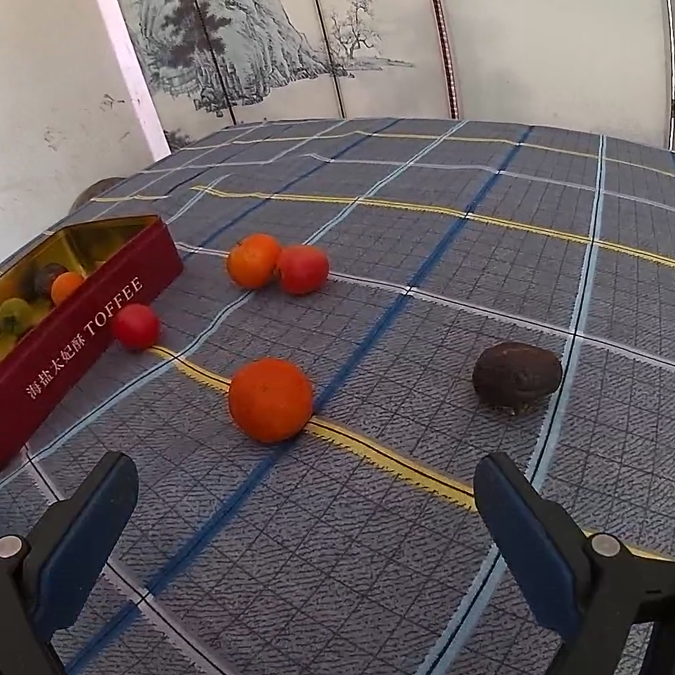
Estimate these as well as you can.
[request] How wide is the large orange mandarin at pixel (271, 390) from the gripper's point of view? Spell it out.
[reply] Four centimetres.
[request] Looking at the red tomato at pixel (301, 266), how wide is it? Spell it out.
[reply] Three centimetres.
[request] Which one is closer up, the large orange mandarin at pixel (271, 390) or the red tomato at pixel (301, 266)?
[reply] The large orange mandarin.
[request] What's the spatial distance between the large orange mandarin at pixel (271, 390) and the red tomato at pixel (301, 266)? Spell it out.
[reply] Eleven centimetres.
